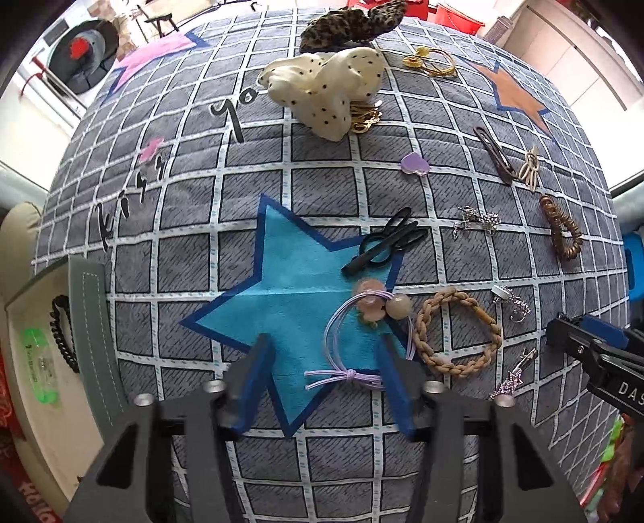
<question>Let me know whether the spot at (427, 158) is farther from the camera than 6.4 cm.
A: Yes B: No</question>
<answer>A</answer>
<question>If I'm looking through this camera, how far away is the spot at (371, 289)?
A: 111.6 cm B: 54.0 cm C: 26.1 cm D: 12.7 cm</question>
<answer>D</answer>
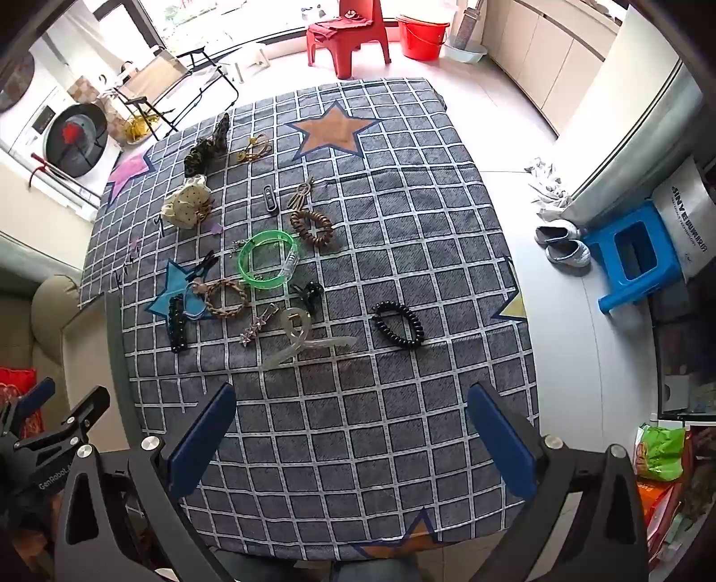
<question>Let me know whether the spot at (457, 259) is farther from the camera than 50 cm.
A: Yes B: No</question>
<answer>B</answer>
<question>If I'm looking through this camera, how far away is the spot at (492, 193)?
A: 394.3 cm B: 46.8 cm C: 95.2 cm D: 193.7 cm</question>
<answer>C</answer>
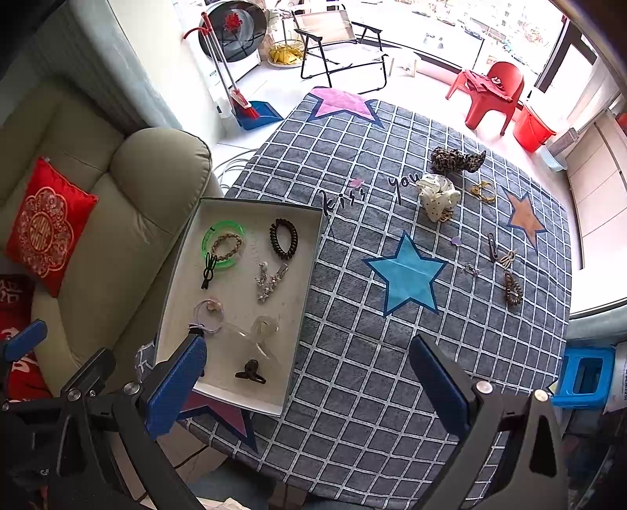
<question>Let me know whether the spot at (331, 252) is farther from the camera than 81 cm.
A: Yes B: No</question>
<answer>B</answer>
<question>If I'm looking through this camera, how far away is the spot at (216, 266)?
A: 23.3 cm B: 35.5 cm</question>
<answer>B</answer>
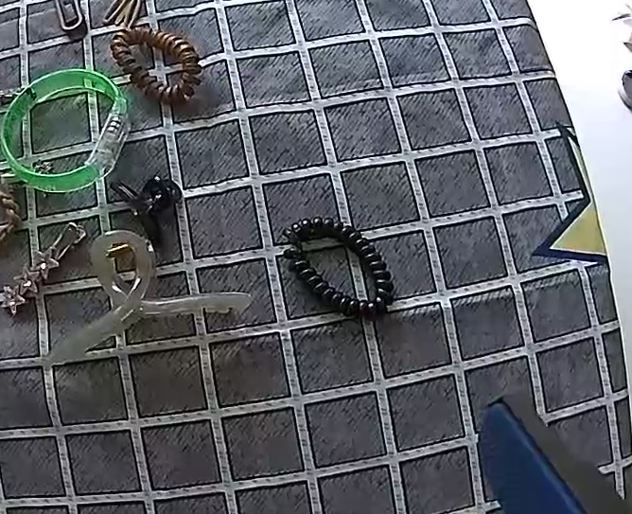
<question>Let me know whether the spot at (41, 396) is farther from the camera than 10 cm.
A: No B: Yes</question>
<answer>B</answer>
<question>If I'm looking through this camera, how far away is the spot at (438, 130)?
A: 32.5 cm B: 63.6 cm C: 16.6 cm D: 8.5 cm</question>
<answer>A</answer>
